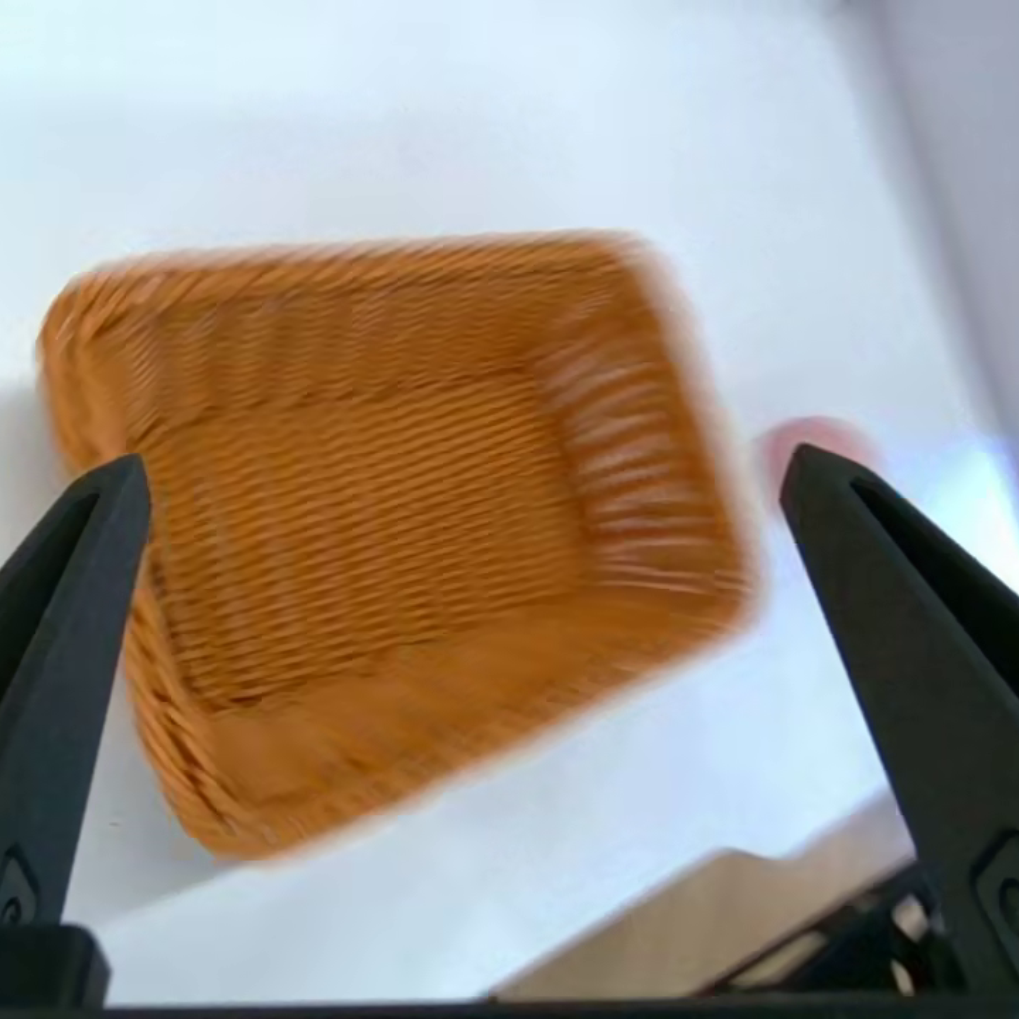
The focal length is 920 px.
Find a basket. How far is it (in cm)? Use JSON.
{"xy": [445, 549], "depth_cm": 44.5}
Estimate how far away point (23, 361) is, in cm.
37.2
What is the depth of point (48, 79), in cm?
40.7
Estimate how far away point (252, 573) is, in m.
0.392
